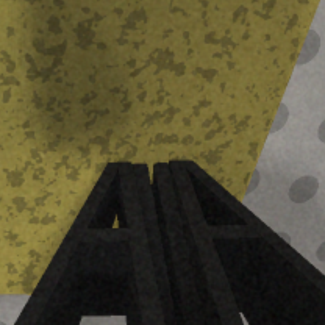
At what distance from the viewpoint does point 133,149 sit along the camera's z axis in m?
0.091

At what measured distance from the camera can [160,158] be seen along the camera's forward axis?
9.3 centimetres

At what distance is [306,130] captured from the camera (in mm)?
151

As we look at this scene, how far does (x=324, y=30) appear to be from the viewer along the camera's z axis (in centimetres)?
13.8
